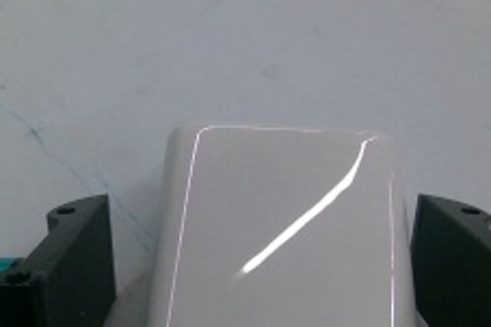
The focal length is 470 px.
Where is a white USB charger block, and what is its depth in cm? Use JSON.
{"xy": [282, 293], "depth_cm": 7.3}
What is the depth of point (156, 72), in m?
0.12
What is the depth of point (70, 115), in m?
0.12
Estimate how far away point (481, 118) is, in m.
0.12
